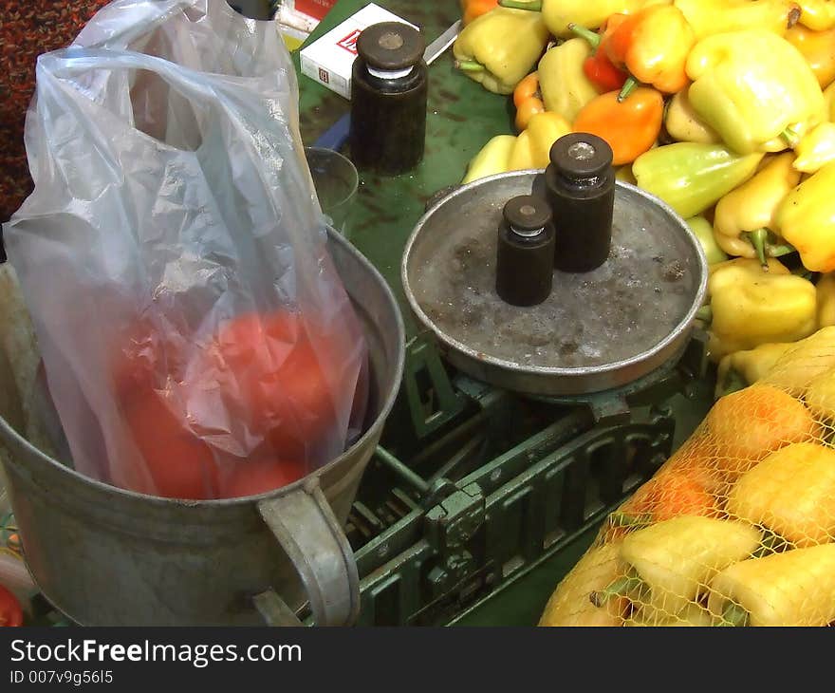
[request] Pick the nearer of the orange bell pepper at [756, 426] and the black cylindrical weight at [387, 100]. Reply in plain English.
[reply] Going with the orange bell pepper.
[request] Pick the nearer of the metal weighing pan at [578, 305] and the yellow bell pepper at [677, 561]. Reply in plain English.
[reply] Going with the yellow bell pepper.
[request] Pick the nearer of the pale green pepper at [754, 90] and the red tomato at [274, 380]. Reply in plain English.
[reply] Going with the red tomato.
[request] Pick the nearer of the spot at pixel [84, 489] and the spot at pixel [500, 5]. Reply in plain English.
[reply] Going with the spot at pixel [84, 489].
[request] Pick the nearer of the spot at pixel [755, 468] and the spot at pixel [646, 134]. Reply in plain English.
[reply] Going with the spot at pixel [755, 468].
